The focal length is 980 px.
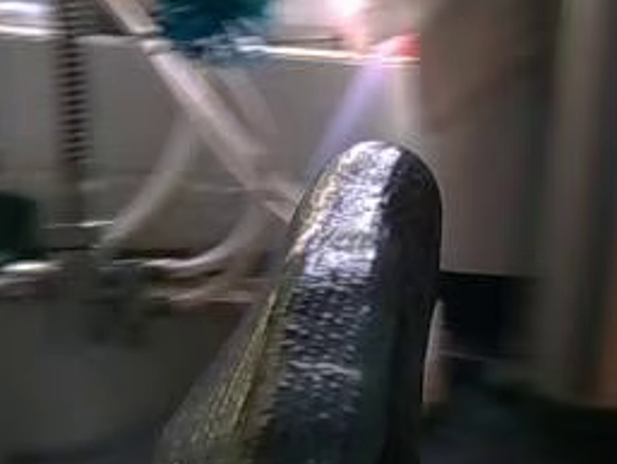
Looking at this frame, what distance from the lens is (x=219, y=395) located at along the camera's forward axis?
2.58 inches

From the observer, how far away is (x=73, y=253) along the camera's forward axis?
429 millimetres

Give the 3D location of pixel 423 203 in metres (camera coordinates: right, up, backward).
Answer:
(0.011, 0.003, -0.094)

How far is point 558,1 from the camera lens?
0.45m

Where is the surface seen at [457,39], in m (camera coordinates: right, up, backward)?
(0.071, 0.092, -0.453)

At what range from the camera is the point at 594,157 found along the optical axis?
37.9 centimetres

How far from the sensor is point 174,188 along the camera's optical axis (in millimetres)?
571

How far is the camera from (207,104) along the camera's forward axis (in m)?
0.52

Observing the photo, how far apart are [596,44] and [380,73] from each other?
0.699 feet

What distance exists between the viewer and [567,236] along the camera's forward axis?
0.39 m

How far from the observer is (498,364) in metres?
0.44

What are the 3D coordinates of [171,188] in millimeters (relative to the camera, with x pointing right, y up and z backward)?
(-78, 26, -571)

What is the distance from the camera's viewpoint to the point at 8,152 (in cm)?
57.5
